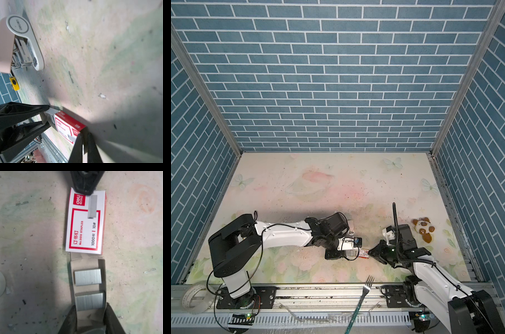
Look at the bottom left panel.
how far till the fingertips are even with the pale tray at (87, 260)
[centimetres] The pale tray at (87, 260): 1.6 cm.
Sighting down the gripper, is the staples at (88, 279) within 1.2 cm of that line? no
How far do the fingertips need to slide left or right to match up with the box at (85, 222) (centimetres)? Estimate: 0.3 cm left.
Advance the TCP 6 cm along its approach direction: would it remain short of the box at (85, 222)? no
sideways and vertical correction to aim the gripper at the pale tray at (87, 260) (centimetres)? 0.2 cm left and 3.9 cm up.
